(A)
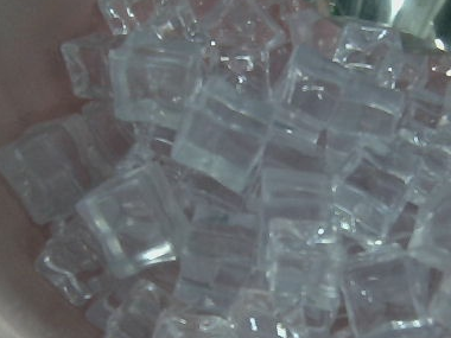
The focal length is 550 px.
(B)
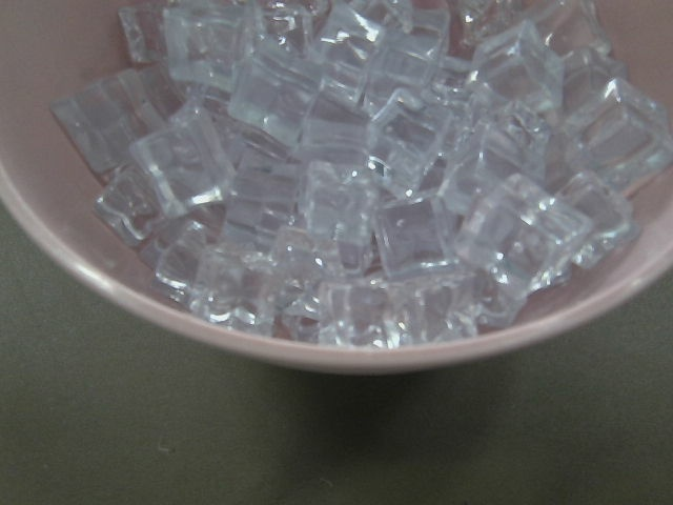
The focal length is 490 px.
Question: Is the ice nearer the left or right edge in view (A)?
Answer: left

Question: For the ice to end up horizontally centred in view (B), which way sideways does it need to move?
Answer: right

